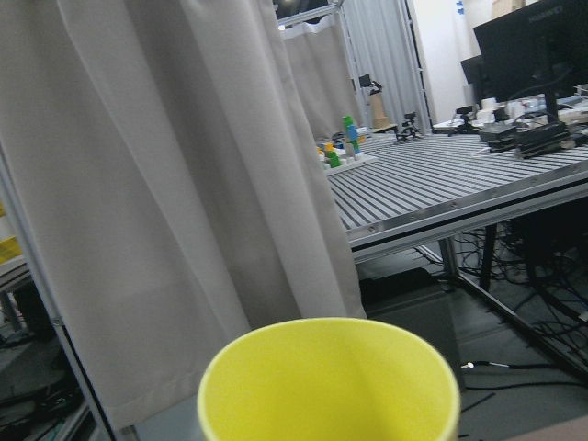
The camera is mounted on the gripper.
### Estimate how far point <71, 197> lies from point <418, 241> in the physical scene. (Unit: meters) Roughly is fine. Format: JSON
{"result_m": 0.63}

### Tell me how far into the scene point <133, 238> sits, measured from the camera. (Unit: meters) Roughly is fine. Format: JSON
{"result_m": 0.53}

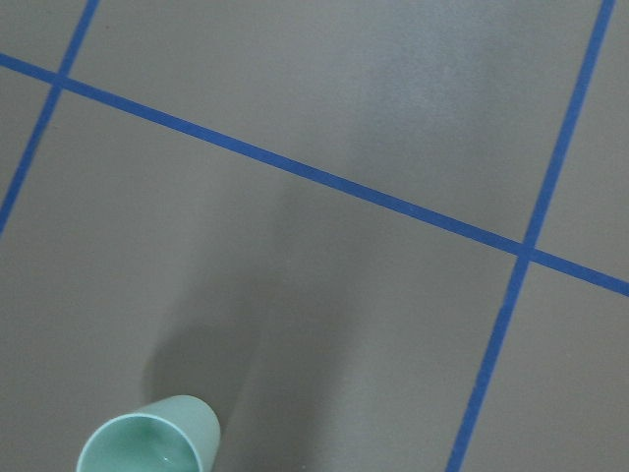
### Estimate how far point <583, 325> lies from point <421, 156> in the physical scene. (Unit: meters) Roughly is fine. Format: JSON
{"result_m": 0.18}

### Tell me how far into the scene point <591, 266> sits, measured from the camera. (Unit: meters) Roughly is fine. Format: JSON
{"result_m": 0.34}

